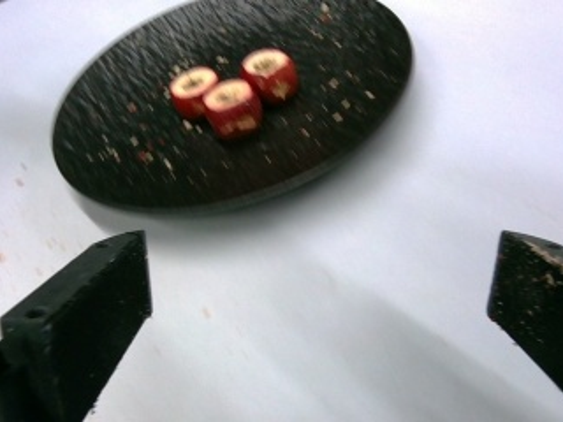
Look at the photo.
Planning a pinch grasp on the red hollow-cored fruit slice at <231, 101>: how wide is it in centimetres? -> Around 2.7 centimetres.
